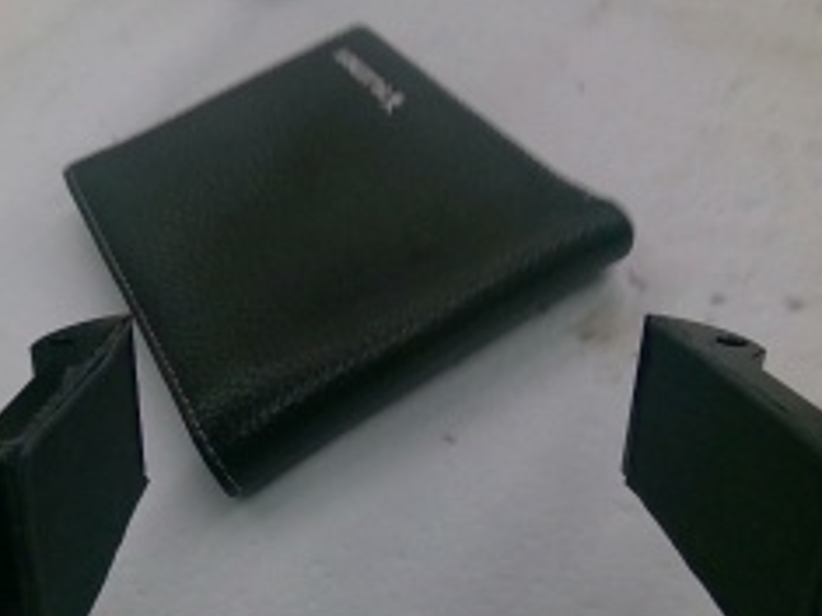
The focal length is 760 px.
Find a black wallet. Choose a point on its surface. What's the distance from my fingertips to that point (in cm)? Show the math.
Where the fingertips would meet: pixel (387, 399), depth ≈ 11.2 cm
Black wallet: pixel (330, 225), depth ≈ 17.1 cm
Ahead = object depth - fingertip depth = 17.1 - 11.2 = 5.9 cm
Right of the fingertips ≈ -0.7 cm
Down from the fingertips ≈ -3.5 cm
Total distance = √(ahead² + right² + down²) = √(5.9² + (-0.7)² + (-3.5)²) = 6.9 cm
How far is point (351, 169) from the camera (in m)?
0.180
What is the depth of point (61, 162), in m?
0.237
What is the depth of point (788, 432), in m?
0.074
